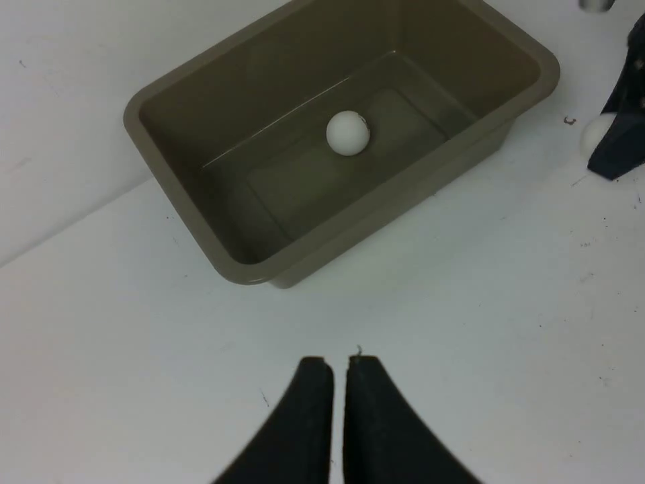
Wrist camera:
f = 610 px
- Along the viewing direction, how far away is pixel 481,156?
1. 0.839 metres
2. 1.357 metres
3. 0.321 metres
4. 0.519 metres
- 4
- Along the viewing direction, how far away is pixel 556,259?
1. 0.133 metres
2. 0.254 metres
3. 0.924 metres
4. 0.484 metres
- 4
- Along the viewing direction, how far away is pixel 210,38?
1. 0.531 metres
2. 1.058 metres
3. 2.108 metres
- 1
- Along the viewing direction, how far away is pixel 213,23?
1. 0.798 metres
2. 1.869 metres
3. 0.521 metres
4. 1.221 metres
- 3
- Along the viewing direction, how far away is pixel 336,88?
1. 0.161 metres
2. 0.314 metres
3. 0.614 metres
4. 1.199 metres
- 3
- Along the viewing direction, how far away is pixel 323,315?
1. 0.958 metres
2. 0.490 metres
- 2
